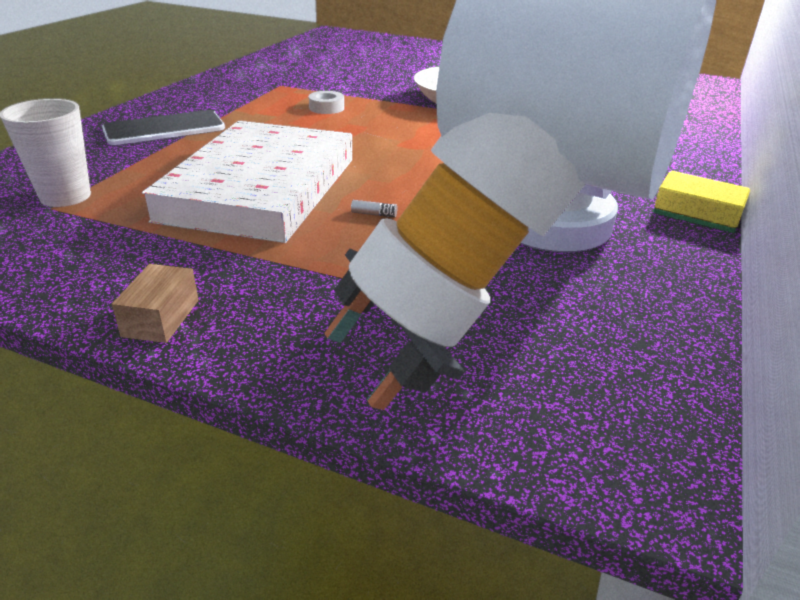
what depth is the battery at (374, 208) at
(in cm)

71.0 cm

Checking: how far is the battery at (374, 208) from the block at (155, 303)? (in cm)

27.7 cm

please estimate depth for the sponge at (701, 201)
(in cm)

70.7 cm

Measure how far the sponge at (701, 201) and the point at (77, 119) are from each other. (in cm)

68.0 cm

What's the depth to the point at (659, 60)? (in cm)

26.4 cm

Tell me how much more distant the point at (77, 119) is than the block at (155, 303). (in cm)

17.4 cm

In this picture, how far from the camera is the point at (63, 117)? (in cm)

66.7 cm

how about the point at (35, 102), is it farther than 30 cm from the camera
Return a boolean.

true

